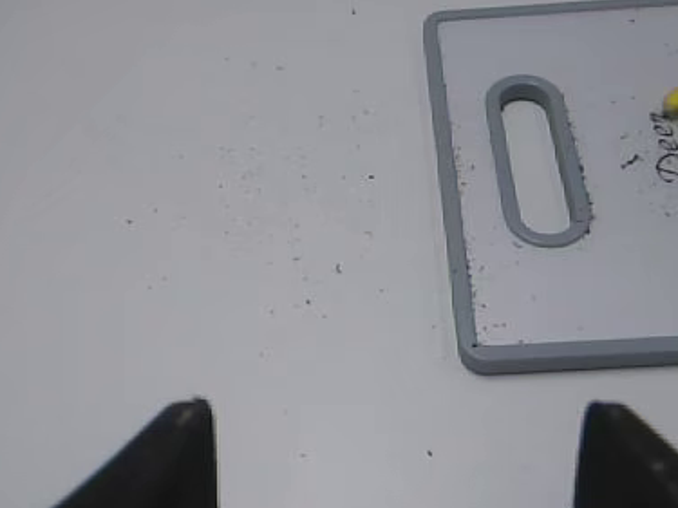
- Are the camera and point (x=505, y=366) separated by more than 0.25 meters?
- Yes.
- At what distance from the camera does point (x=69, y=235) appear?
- It's about 0.433 meters away.
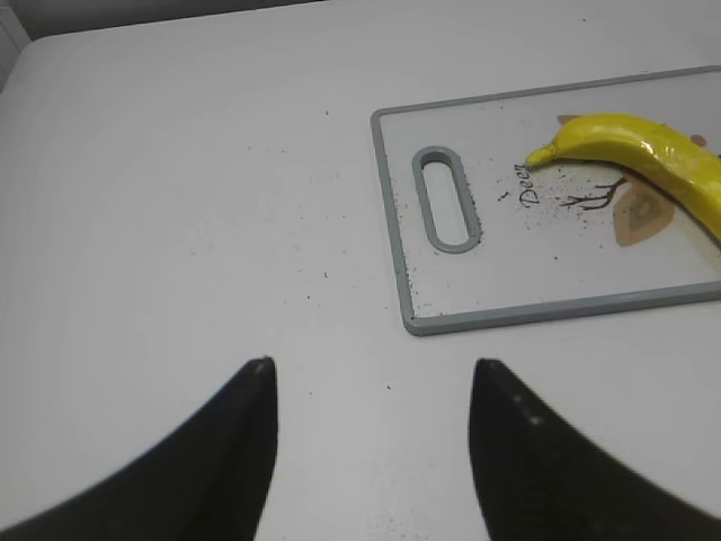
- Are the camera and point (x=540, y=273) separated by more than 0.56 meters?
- No.
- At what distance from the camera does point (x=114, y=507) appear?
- It's about 0.067 meters away.
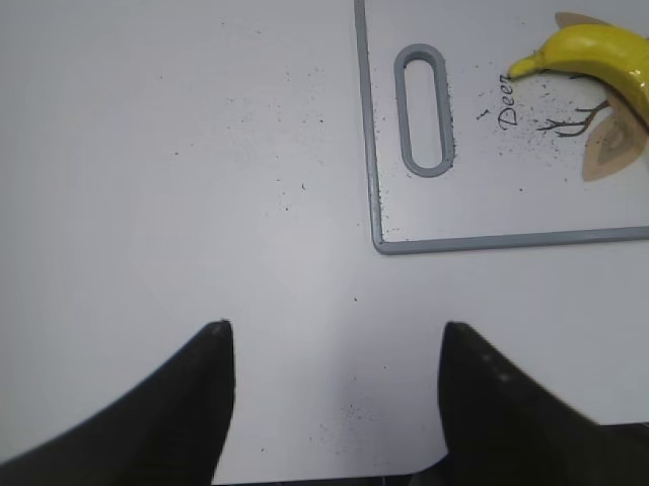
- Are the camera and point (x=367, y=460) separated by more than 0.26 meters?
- Yes.
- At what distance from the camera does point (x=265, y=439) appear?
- It's about 0.359 meters away.
